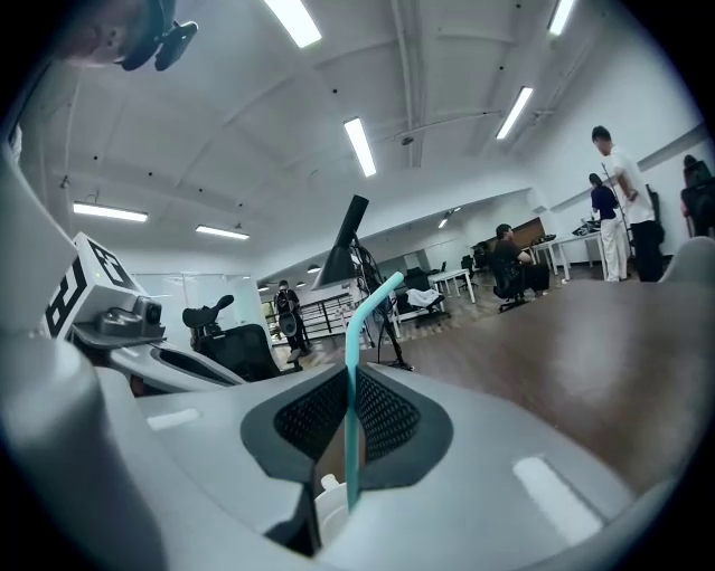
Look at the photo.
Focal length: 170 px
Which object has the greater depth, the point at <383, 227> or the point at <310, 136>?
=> The point at <383, 227>
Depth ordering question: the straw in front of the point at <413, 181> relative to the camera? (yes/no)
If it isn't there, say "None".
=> Yes
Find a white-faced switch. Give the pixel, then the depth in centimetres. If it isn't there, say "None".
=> None
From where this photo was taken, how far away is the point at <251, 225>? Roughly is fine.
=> ~414 cm
